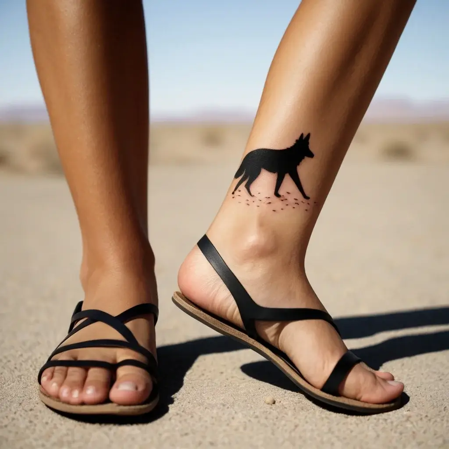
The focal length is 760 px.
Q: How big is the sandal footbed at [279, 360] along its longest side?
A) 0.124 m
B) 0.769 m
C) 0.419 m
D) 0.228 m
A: D) 0.228 m
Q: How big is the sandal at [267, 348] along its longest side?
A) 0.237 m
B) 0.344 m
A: A) 0.237 m
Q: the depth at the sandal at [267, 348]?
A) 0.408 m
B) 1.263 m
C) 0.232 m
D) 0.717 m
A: D) 0.717 m
